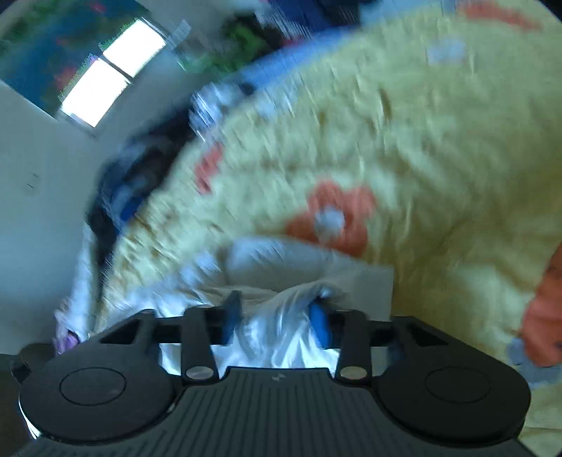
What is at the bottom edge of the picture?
It is a black two-fingered gripper.
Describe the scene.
A black gripper reaches over a pale yellow bedspread printed with orange and blue flowers. A crumpled white cloth item lies on it, just beyond the gripper's fingers. The background is blurry, with dark and blue items and a bright patch of light at the upper left.
Estimate the extra distance from the camera to point (125,130) compared with the white garment at (281,323).
Point (125,130) is farther by 163.8 cm.
Guess how far point (128,48) is from the lens.
Estimated at 155.6 cm.
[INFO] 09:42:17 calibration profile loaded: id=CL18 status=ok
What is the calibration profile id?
CL18
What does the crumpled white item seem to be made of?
It seems to be made of fabric.
